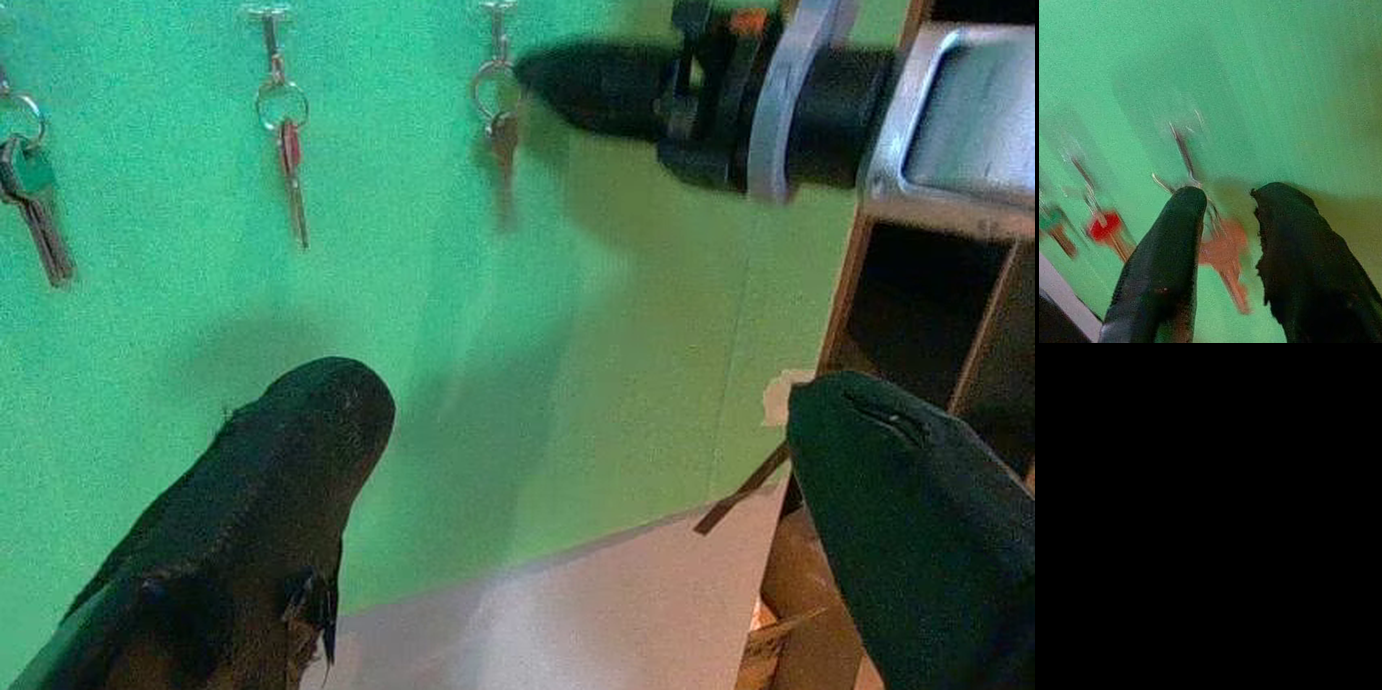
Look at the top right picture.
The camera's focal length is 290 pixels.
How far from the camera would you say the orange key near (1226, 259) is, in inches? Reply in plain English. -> The z-distance from the camera to the orange key near (1226, 259) is 4.9 inches.
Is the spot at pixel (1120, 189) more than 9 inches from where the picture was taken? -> no
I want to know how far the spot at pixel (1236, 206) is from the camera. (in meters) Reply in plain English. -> Seen from the camera, the spot at pixel (1236, 206) lies at a depth of 0.112 meters.
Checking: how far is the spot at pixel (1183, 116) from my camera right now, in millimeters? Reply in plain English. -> The camera is separated from the spot at pixel (1183, 116) by 99 millimeters.
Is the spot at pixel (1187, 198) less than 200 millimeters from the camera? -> yes
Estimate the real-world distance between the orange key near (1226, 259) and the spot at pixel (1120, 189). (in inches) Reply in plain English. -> The orange key near (1226, 259) and the spot at pixel (1120, 189) are 2.7 inches apart.
